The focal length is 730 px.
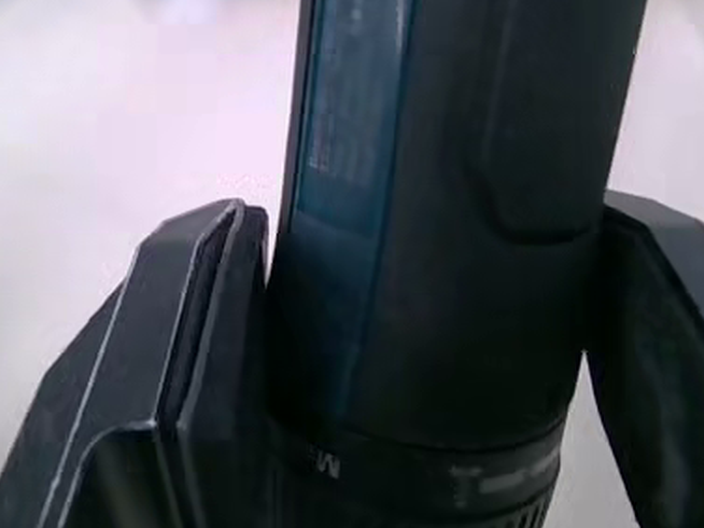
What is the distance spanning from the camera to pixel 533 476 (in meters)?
0.082

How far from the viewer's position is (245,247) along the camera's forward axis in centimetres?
7.6

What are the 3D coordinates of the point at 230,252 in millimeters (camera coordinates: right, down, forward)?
(-12, -1, 73)

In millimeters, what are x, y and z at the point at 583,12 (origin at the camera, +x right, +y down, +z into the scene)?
(21, -22, 64)

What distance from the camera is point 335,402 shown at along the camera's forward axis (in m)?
0.077

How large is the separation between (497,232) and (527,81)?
1.4cm

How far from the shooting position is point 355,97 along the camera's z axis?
0.068m

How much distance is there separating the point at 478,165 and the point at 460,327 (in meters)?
0.016

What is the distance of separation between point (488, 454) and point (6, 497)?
0.046 m

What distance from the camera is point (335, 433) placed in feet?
0.257

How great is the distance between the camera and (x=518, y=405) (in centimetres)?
7.7

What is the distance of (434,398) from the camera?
0.246ft

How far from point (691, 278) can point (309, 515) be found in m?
0.047

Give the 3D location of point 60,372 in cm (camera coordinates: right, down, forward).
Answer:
(-2.5, 0.9, 6.3)

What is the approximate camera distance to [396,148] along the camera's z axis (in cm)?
6.7

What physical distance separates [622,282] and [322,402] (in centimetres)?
3.3

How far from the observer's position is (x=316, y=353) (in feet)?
0.252
